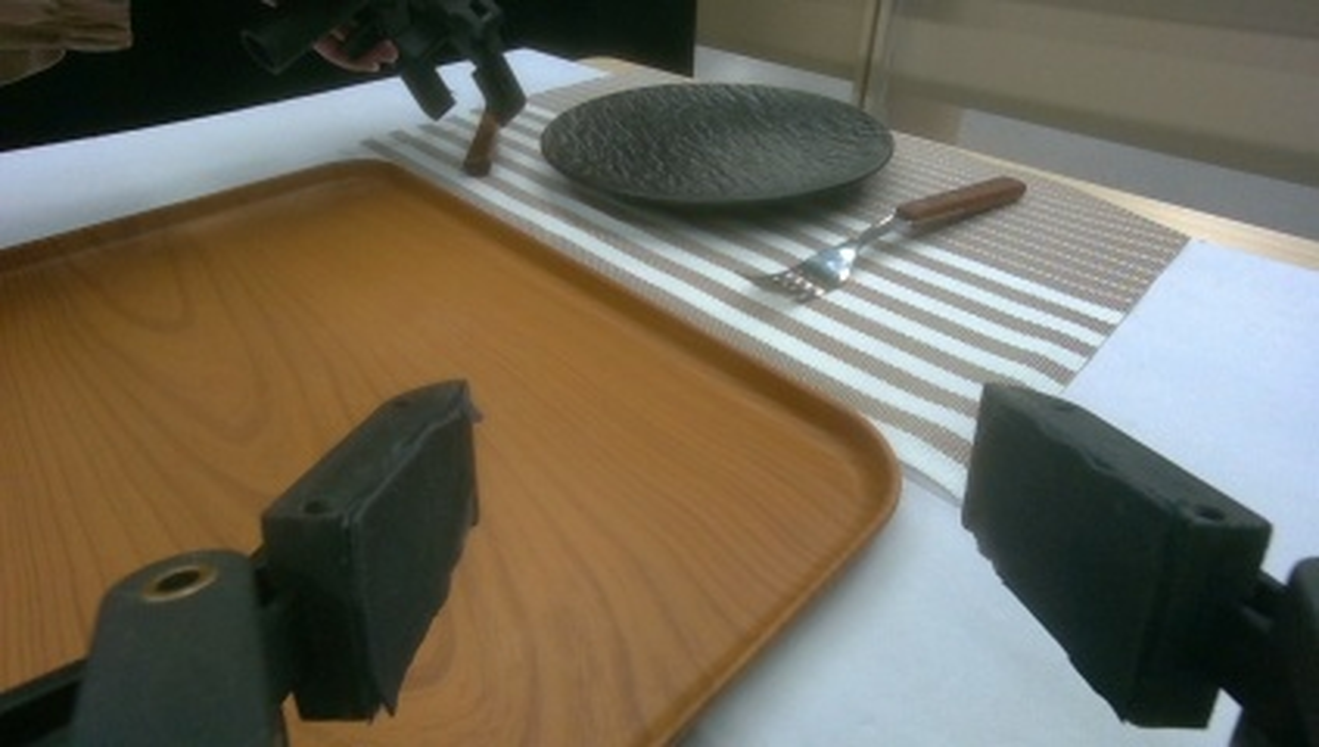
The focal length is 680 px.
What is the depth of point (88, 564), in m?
0.188
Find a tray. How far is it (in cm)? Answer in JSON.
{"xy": [216, 322], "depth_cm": 28.2}
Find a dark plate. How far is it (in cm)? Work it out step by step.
Position in the image: (689, 144)
Opposite edges: (542, 144), (891, 144)
Size in the image = 891 - 542 = 349 px
Real size ≈ 20.3 cm
Distance from the camera = focal length * real size / size in the image = 680 * 20.3 / 349 = 39.6 cm
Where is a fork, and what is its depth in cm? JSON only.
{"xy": [816, 275], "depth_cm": 31.5}
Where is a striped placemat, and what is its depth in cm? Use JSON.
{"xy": [990, 303], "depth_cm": 29.7}
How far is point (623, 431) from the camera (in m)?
0.230
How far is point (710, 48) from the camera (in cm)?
214.8
